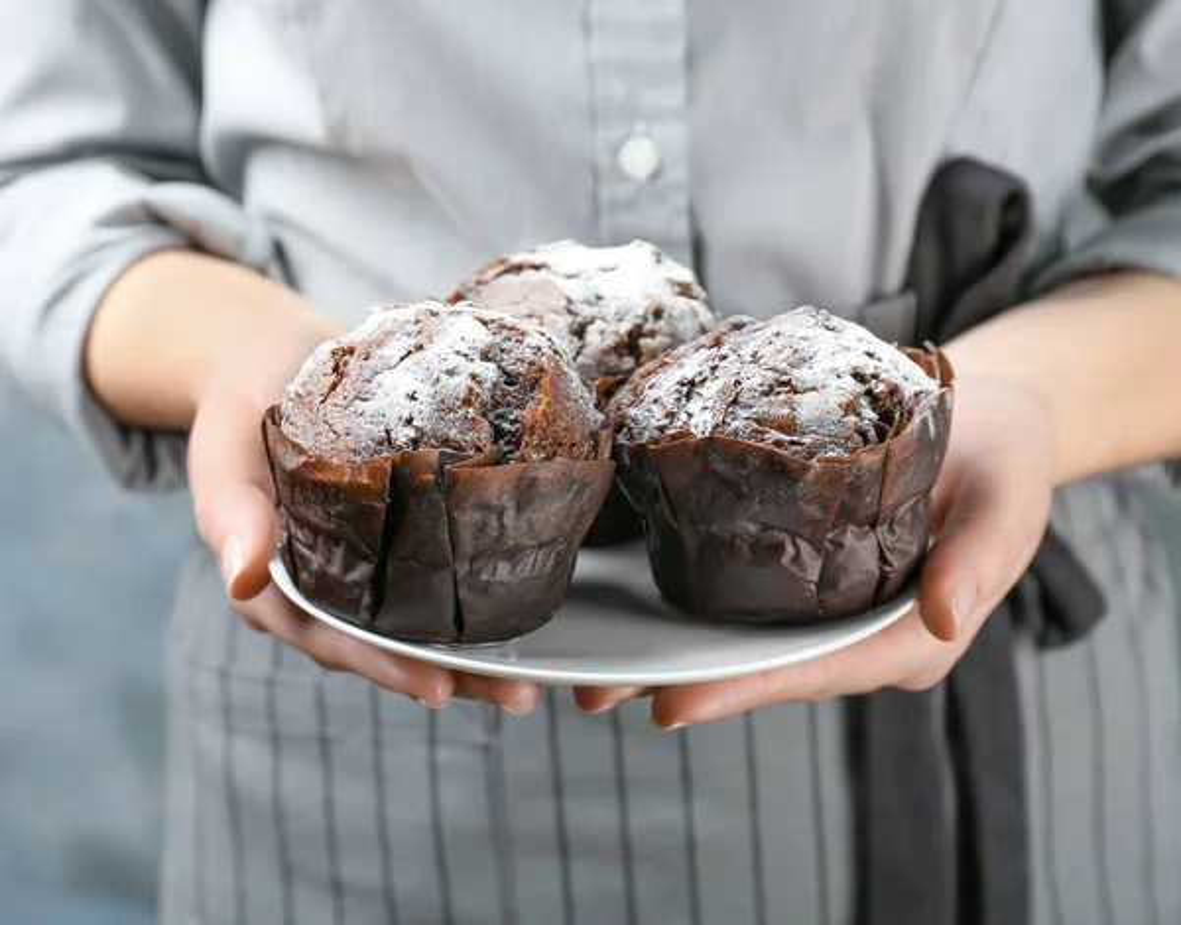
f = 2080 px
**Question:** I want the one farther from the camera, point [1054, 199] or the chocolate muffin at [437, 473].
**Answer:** point [1054, 199]

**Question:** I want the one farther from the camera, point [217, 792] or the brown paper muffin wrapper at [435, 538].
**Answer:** point [217, 792]

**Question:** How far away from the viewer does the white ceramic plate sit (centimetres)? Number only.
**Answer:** 51.2

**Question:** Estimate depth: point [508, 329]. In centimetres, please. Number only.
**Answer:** 52.7

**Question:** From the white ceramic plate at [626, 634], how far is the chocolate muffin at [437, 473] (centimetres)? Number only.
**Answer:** 6.3

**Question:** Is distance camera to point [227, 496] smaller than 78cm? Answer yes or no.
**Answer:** yes

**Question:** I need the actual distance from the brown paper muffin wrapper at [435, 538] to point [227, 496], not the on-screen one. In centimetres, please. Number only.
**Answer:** 6.5

